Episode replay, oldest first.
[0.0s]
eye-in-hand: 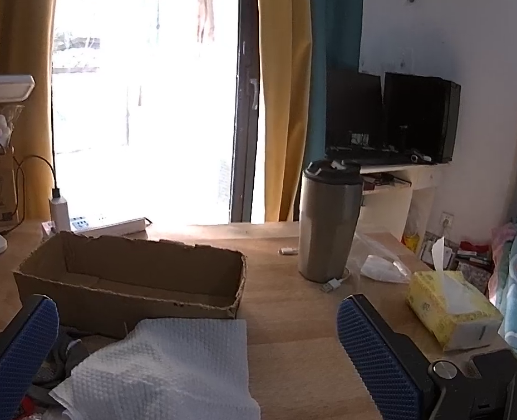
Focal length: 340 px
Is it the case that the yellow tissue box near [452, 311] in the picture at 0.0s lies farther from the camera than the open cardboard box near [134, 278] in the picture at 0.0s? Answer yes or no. No
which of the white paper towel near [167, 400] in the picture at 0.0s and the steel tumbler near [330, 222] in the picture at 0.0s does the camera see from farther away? steel tumbler
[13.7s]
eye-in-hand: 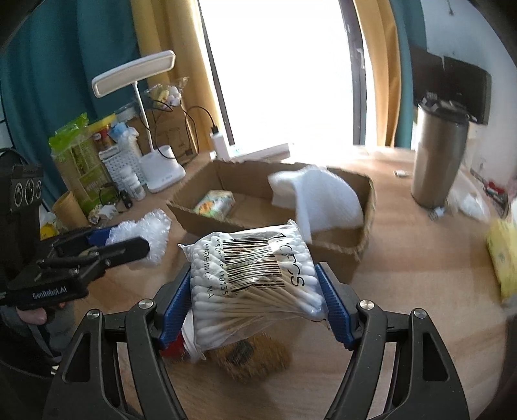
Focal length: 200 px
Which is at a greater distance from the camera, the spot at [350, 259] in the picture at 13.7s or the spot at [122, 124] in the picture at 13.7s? spot at [122, 124] in the picture at 13.7s
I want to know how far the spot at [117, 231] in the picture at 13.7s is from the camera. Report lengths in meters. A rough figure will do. 0.16
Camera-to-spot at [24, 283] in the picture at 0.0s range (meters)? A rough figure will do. 0.31
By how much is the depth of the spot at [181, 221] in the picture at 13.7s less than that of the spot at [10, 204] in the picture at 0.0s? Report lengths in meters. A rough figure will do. 0.26
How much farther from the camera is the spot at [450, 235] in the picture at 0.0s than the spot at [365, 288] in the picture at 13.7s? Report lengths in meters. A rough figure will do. 1.76
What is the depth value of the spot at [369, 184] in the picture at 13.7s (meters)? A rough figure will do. 0.22
